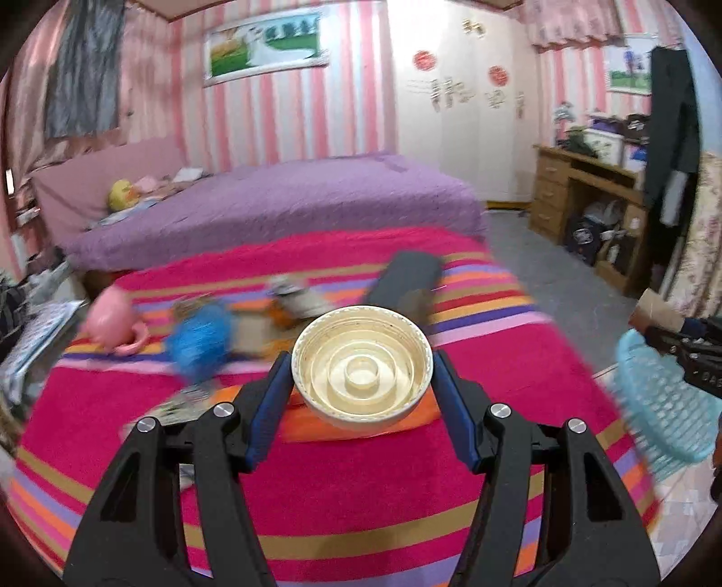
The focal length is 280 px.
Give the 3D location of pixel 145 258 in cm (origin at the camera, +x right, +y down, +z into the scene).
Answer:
(-93.3, -12.3, 93.9)

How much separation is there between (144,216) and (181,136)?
1839 mm

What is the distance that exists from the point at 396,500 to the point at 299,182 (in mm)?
1337

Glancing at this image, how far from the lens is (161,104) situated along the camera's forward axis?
6.184ft

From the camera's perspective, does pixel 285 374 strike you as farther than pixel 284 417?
No

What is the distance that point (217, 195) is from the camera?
1280 mm

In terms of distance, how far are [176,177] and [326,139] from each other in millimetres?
1584

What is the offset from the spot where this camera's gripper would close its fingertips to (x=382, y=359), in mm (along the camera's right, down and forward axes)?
(10, -4, -13)

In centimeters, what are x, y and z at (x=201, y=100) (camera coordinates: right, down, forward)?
(-168.7, -197.5, 209.2)

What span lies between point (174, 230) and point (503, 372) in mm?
1161

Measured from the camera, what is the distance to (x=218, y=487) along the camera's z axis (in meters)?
0.04

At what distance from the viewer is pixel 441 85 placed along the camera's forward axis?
1.87m

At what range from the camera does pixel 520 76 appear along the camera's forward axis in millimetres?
1798

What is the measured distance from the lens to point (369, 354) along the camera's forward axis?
0.390 ft

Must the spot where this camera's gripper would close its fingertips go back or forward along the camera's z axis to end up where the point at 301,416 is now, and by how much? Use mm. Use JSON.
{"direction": "forward", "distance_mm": 75}

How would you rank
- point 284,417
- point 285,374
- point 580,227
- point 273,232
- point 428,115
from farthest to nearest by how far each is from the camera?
point 428,115 → point 580,227 → point 273,232 → point 284,417 → point 285,374

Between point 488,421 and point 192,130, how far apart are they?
3.34 meters

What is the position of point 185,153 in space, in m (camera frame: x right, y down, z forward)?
(-1.925, -1.471, 2.360)

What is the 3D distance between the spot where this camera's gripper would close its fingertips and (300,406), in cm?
11.8

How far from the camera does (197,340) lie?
226 millimetres

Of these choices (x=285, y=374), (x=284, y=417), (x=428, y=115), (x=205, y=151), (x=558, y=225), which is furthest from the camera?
(x=205, y=151)

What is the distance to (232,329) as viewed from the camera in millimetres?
255

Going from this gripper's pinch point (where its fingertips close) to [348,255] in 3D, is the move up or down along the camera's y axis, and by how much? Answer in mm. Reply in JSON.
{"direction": "up", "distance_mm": 84}

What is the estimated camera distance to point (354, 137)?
2.59 m

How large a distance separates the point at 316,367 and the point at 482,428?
0.07 metres

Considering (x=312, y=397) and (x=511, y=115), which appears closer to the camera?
(x=312, y=397)
